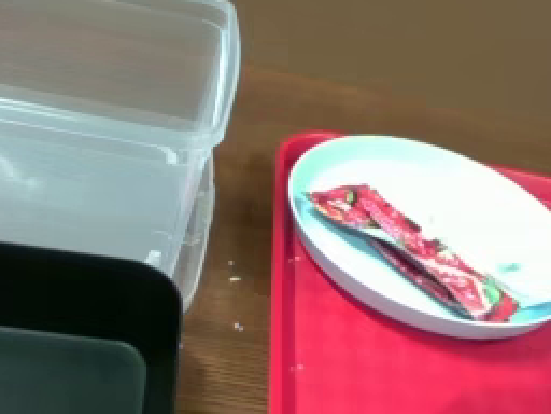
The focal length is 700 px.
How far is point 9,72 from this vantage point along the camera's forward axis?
457 mm

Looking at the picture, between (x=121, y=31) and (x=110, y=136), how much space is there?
0.585ft

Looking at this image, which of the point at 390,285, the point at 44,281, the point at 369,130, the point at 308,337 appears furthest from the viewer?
the point at 369,130

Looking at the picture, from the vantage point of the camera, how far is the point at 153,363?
31.3 cm

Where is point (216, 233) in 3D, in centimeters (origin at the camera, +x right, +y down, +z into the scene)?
(-3.4, 1.5, 40.5)

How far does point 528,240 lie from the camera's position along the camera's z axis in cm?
45.2

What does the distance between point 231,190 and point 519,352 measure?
193 millimetres

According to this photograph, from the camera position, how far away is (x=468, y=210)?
47.3cm

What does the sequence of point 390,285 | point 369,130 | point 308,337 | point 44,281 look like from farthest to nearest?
point 369,130, point 390,285, point 308,337, point 44,281

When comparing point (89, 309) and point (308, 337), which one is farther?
point (308, 337)

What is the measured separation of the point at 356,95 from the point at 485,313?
27.6cm

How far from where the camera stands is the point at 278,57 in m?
0.61

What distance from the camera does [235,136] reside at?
501mm

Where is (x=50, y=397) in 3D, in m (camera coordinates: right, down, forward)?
(-0.091, 0.077, 0.291)

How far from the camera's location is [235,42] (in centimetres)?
37.8

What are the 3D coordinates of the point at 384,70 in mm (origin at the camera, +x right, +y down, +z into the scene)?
(98, -123, 619)

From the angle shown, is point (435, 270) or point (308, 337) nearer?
point (308, 337)

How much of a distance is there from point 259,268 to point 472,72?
0.34m

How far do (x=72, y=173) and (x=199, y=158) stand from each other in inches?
2.14

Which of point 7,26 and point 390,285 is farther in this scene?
point 7,26

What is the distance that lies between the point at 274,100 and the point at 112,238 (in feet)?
0.83

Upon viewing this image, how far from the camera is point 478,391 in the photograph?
0.35 metres

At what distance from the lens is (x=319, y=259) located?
0.38m
